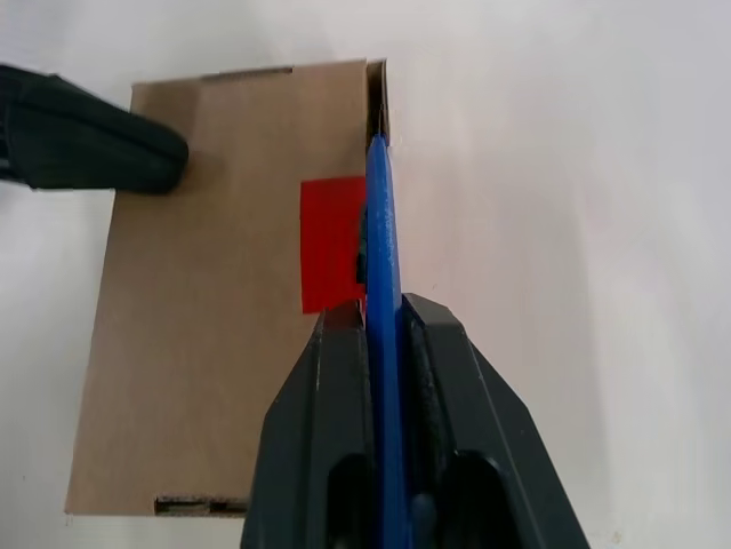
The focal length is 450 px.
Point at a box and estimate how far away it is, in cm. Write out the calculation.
Position in the image: (201, 326)
Edges: (191, 514), (267, 70)
Apparent span = sqrt((267 - 191)^2 + (514 - 70)^2) = 450 px
Physical span ≈ 14.9 cm
Distance from the camera = focal length * physical span / apparent span = 450 * 14.9 / 450 = 14.9 cm
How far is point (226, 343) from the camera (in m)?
0.133
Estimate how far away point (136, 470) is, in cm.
12.5
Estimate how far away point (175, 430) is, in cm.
12.7
